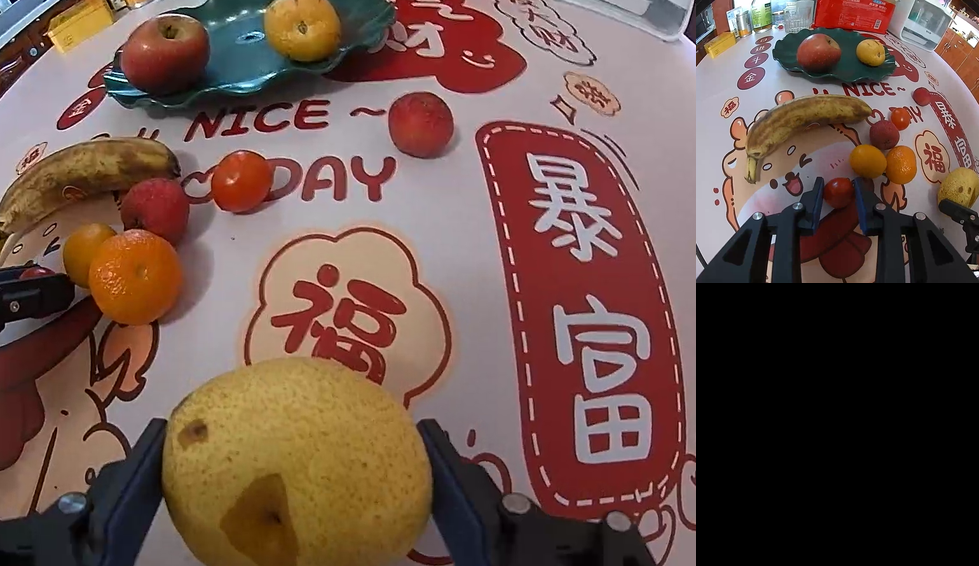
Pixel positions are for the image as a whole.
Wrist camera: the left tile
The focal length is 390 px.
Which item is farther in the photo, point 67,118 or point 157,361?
point 67,118

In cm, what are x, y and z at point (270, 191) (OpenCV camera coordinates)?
(-3.8, -4.7, 18.9)

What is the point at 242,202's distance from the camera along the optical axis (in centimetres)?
17.2

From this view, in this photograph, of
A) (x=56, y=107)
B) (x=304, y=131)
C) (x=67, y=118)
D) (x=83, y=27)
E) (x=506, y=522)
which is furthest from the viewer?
(x=83, y=27)

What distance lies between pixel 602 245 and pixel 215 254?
0.620 feet

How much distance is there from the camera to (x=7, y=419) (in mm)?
133

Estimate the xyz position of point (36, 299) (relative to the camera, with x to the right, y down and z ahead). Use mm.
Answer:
(-137, 4, 132)

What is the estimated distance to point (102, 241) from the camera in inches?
6.01

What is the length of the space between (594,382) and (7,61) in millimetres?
1731

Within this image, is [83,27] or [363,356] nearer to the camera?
[363,356]

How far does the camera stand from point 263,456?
2.97 inches

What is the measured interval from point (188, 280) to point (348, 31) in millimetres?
221

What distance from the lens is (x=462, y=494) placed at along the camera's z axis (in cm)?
7.7

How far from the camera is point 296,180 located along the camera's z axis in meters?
0.192

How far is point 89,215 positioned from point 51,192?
0.100ft

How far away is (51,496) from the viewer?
0.116 meters

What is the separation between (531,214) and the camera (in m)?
0.173

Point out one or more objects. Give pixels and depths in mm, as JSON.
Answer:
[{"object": "large yellow pear", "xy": [297, 473], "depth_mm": 74}]
